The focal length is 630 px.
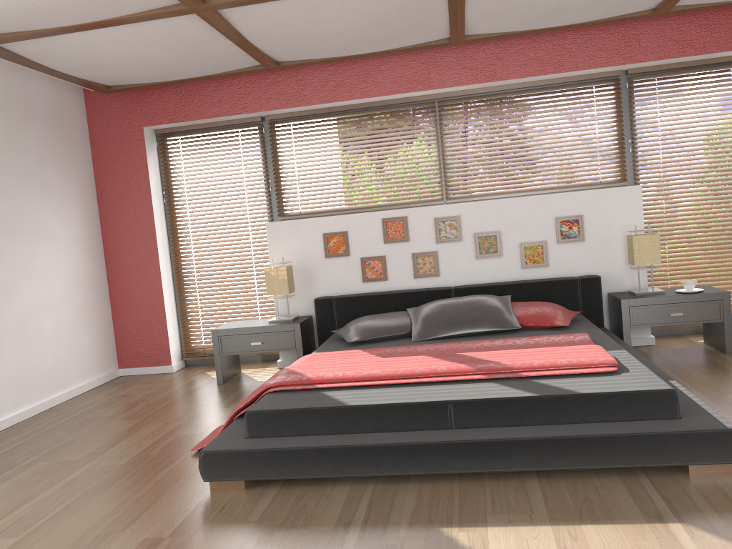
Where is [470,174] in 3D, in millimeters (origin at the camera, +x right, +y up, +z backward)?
(846, 806, -5122)

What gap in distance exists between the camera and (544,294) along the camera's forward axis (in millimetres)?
4675

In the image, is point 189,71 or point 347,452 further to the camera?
point 189,71

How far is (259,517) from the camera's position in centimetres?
246

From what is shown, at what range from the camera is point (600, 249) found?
4.77 m

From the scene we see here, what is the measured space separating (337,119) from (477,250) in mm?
1598

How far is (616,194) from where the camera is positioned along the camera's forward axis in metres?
4.71

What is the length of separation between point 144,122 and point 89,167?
1.99 ft

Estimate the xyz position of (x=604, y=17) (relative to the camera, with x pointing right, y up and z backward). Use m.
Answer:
(1.65, 1.78, -4.40)

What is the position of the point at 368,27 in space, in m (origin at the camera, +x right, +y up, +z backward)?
(0.02, 1.54, -3.96)

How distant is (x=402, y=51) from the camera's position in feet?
15.5

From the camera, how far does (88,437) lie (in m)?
3.76

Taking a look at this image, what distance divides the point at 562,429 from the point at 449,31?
2.96 metres

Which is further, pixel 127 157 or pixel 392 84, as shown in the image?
pixel 127 157

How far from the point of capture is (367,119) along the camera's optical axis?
523 centimetres

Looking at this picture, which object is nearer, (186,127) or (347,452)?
(347,452)

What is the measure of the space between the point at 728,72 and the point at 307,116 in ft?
10.8

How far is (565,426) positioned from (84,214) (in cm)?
426

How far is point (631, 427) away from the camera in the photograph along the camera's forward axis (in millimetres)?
2531

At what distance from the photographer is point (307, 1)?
3526 millimetres

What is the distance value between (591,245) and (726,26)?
1.83 meters

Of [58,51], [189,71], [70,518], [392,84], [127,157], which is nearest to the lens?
[70,518]

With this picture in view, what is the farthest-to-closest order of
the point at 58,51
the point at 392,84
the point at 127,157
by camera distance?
the point at 127,157
the point at 392,84
the point at 58,51
